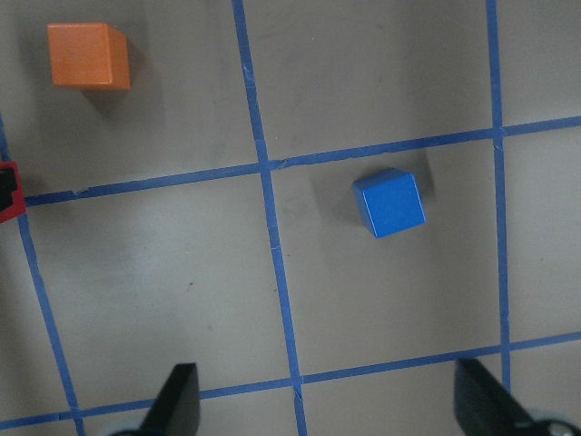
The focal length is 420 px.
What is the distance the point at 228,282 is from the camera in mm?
442

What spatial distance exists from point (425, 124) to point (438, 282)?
16.9 centimetres

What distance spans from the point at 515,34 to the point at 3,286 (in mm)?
573

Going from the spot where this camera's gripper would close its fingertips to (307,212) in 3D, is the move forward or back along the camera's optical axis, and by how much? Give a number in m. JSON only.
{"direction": "forward", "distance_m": 0.272}

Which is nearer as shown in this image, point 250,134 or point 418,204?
point 418,204

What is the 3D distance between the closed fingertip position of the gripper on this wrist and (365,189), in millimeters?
245

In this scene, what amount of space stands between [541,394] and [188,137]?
1.614 feet

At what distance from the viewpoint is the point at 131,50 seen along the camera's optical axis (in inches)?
15.44

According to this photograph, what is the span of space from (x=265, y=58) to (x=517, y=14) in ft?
0.814

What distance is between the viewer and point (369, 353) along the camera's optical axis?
466 mm

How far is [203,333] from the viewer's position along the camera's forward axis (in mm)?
451

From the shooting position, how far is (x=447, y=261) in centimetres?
45.0

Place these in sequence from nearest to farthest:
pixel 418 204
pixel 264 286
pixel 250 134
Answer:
pixel 418 204
pixel 250 134
pixel 264 286

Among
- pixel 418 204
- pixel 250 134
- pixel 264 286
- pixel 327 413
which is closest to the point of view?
pixel 418 204

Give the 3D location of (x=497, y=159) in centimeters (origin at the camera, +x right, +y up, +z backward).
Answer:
(20.8, 5.7, -43.1)

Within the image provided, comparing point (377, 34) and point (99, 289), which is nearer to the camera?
point (377, 34)

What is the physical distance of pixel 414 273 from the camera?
1.478 feet

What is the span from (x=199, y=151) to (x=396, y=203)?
0.644 feet

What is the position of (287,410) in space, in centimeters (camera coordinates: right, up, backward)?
(-1.0, -22.1, -47.5)

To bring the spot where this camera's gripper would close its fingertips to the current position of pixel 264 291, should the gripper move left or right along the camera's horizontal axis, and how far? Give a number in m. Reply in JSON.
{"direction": "left", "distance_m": 0.044}

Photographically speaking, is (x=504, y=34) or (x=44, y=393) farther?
(x=44, y=393)

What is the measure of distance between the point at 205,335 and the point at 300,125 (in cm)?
24.3

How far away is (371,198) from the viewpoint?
1.251ft

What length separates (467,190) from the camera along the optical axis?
0.436 meters

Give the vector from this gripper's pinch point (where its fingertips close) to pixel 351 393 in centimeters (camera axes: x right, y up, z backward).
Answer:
(5.2, -14.2, -31.5)

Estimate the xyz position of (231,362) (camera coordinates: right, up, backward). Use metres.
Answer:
(-0.070, -0.162, -0.460)

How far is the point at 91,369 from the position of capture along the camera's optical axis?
453 millimetres
